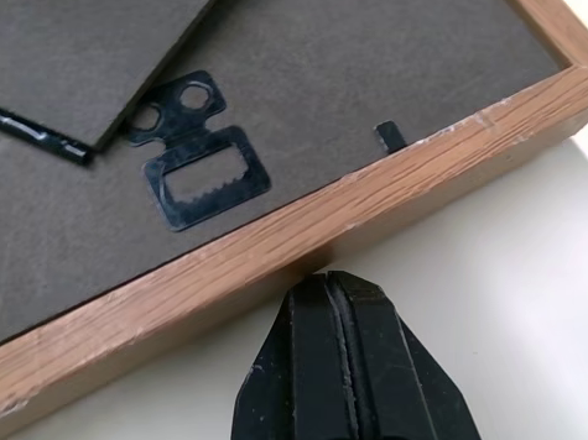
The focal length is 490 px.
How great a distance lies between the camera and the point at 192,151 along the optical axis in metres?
0.094

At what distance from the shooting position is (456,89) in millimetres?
104

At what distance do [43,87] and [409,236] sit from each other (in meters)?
0.084

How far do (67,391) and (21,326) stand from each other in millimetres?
13

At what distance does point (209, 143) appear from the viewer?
0.313 feet

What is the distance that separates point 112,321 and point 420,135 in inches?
2.65

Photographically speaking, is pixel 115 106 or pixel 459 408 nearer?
pixel 459 408

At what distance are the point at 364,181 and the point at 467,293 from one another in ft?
0.130

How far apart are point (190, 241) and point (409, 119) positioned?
50 mm

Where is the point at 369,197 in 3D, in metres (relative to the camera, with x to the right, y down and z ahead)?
(0.014, -0.004, 0.089)

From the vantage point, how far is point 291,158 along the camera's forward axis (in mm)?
95

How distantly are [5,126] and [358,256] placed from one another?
7.7 cm

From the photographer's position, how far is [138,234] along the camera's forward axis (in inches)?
3.39

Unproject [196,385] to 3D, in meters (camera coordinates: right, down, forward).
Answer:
(-0.020, 0.033, 0.095)

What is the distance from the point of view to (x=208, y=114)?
0.322 ft

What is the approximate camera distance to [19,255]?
0.273ft

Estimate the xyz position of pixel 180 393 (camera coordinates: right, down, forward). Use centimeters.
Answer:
(-2.3, 3.5, 9.5)

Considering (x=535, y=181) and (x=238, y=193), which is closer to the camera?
(x=238, y=193)

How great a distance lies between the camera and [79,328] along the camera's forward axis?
7.5 cm

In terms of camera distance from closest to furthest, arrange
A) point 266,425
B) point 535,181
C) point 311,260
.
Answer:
point 266,425 → point 311,260 → point 535,181

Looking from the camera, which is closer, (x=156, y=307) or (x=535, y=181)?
(x=156, y=307)

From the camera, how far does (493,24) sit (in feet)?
0.370

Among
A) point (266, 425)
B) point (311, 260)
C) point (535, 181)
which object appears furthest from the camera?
point (535, 181)
